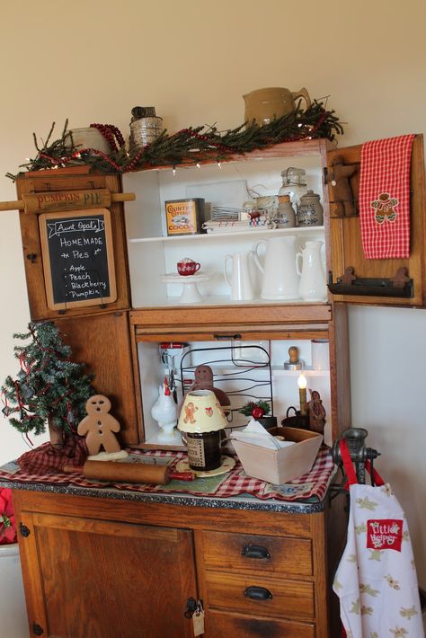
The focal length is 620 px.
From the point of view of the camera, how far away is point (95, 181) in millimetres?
1990

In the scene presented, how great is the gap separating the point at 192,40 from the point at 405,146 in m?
1.04

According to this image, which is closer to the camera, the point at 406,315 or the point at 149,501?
the point at 149,501

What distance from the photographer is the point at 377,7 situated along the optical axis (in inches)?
80.1

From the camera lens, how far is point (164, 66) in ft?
7.57

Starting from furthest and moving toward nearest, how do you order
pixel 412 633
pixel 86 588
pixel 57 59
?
pixel 57 59 → pixel 86 588 → pixel 412 633

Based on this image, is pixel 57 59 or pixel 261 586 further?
pixel 57 59

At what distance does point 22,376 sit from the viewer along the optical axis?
2078mm

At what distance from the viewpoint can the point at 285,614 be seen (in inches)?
67.2

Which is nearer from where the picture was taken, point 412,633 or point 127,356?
point 412,633

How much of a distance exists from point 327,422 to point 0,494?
1241 millimetres

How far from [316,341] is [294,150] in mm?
619

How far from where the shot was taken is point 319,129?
1883 millimetres

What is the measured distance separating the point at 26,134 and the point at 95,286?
3.00 ft

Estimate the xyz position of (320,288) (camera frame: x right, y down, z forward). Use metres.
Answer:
(0.34, -0.09, 1.94)

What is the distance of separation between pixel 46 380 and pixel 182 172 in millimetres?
872

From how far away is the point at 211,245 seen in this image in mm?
2270

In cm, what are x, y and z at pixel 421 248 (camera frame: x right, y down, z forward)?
(54, -18, 160)

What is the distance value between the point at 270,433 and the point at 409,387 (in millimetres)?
582

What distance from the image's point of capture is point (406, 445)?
7.18 ft

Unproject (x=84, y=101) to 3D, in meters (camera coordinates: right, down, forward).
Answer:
(-0.50, -0.86, 2.44)

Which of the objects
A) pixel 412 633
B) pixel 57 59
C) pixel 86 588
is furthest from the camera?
pixel 57 59

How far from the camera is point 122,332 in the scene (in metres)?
2.12
